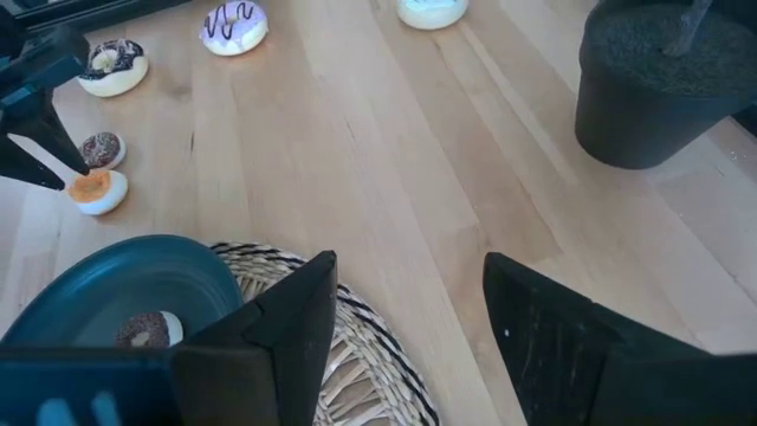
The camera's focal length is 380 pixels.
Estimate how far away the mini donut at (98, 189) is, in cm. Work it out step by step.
True size ≈ 4.4 cm
Edge pixels: (91, 172), (109, 211)
Size in pixels = √((109 - 91)² + (211 - 172)²) = 43 px
Distance from the camera = focal length × true size / size in pixels = 380 × 4.4 / 43 = 38.9 cm
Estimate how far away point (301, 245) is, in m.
0.330
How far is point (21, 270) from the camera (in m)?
0.361
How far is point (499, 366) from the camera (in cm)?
26.0
